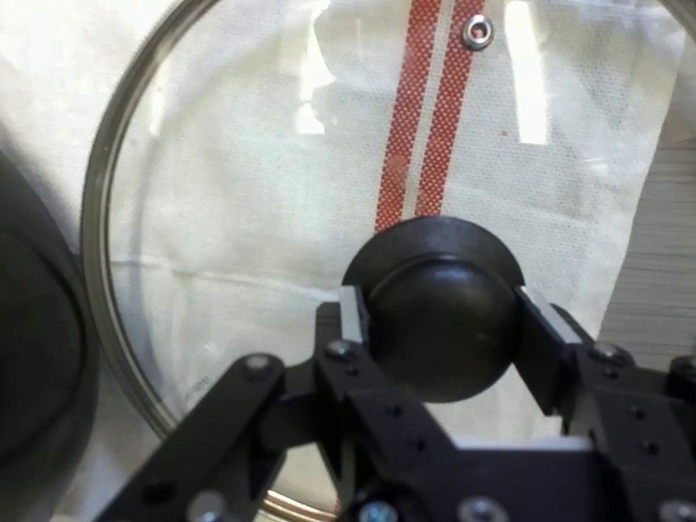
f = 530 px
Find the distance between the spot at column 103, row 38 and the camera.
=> The spot at column 103, row 38 sits about 20.7 centimetres away.
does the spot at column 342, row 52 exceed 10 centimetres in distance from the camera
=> yep
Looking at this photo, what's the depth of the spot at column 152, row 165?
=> I'd estimate 21.3 centimetres.
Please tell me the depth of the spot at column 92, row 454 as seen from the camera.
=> Approximately 25.8 centimetres.
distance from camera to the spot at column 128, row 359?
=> Depth: 20.7 centimetres.
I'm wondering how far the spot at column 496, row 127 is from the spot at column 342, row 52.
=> 6.7 centimetres
